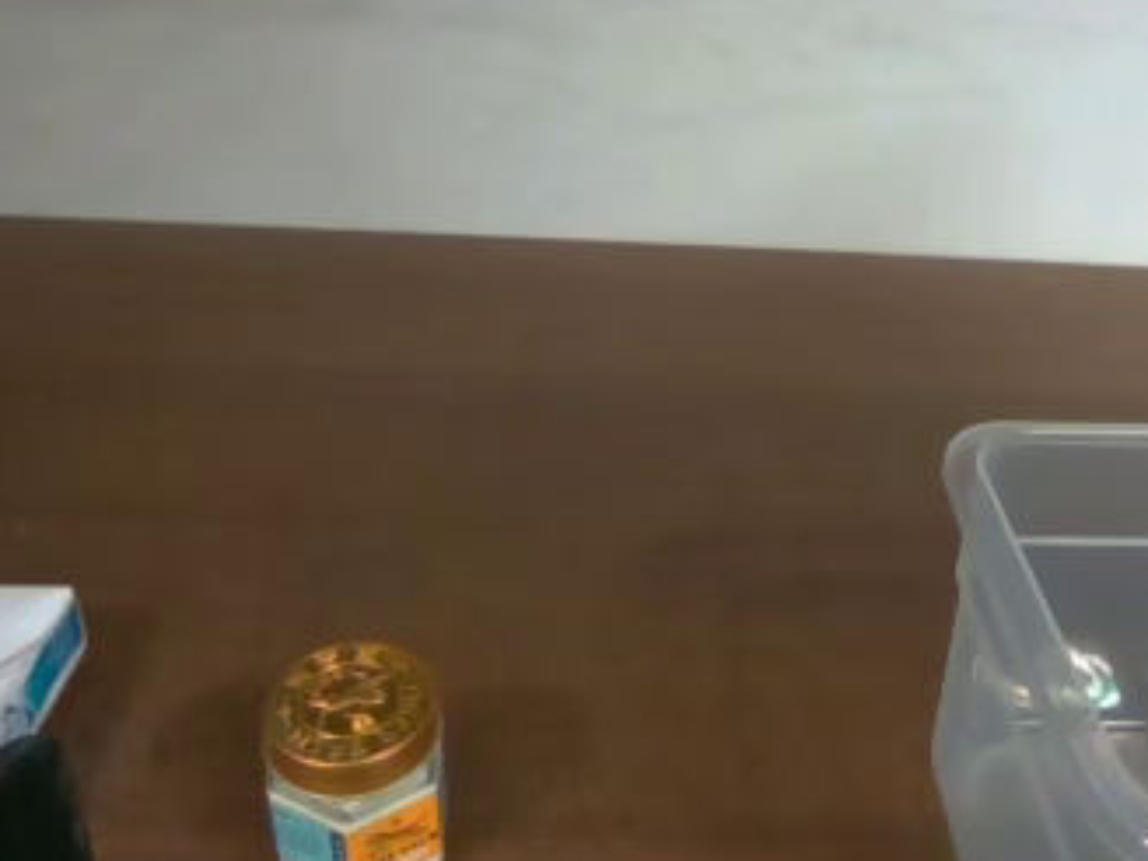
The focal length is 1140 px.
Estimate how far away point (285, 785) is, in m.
0.257
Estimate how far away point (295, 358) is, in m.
0.504
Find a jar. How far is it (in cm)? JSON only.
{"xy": [355, 768], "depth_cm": 25.0}
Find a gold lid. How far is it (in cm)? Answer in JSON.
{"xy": [355, 698], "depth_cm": 26.3}
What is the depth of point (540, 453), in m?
0.445
